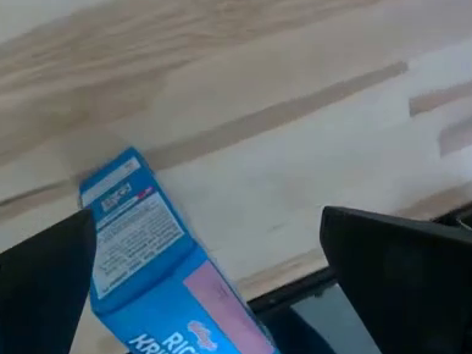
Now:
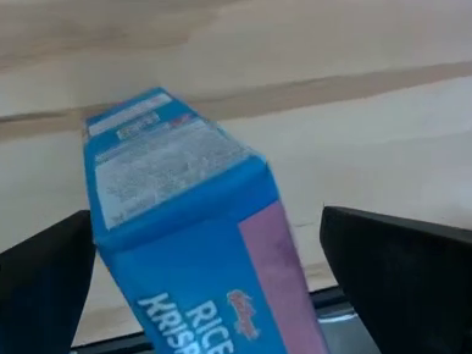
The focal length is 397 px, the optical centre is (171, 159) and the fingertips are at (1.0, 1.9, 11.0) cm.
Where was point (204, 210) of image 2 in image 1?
[158, 277]
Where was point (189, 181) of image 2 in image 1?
[147, 256]
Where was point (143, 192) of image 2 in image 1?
[119, 267]
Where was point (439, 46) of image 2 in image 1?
[361, 61]
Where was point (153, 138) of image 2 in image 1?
[125, 211]
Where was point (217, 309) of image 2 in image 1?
[183, 336]
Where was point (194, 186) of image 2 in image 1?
[150, 260]
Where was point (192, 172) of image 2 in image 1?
[148, 249]
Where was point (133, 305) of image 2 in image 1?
[126, 344]
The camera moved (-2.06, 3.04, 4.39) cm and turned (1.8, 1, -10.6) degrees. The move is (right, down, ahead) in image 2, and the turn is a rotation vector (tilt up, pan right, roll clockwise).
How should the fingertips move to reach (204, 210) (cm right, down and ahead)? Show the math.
Match in image 1: (158, 277)
Lens distortion: small
Without the rotation = (158, 277) rotated by (-1.8, -1, 10.6) degrees = (128, 286)
Shift in x = 128 − 204 = -76 px
Pixels from centre = 128 − 171 = -43 px
Depth = (focal length × move right − pixels from centre × move ahead) / shift = (397 × (-2.06) − (-43) × 4.39) / (-76) = (-817.82 − (-188.77)) / (-76) = -629.05 / (-76) = 8.3 cm
Right of the camera = (x − centre x) × depth / focal length = (204 − 171) × 8.3 / 397 = 0.7 cm
Down from the camera = (y − centre y) × depth / focal length = (210 − 159) × 8.3 / 397 = 1.1 cm
Offset = (right, down, depth) − fingertips = (0.7, 1.1, 8.3) − (1.0, 1.9, 11.0) = (-0.3, -0.8, -2.7) cm
Between the fingers? maybe
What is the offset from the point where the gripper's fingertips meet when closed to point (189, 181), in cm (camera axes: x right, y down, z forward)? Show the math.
Match in image 1: (147, 256)
Lens distortion: small
Without the rotation = (147, 256) rotated by (-1.8, -1, 10.6) degrees = (121, 263)
Shift in y = 263 − 181 = 82 px
Pixels from centre = 263 − 159 = 104 px
Depth = (focal length × move down − pixels from centre × move ahead) / shift = (397 × 3.04 − 104 × 4.39) / 82 = (1206.88 − 456.56) / 82 = 750.32 / 82 = 9.2 cm
Right of the camera = (x − centre x) × depth / focal length = (189 − 171) × 9.2 / 397 = 0.4 cm
Down from the camera = (y − centre y) × depth / focal length = (181 − 159) × 9.2 / 397 = 0.5 cm
Offset = (right, down, depth) − fingertips = (0.4, 0.5, 9.2) − (1.0, 1.9, 11.0) = (-0.6, -1.4, -1.8) cm
Between the fingers? no
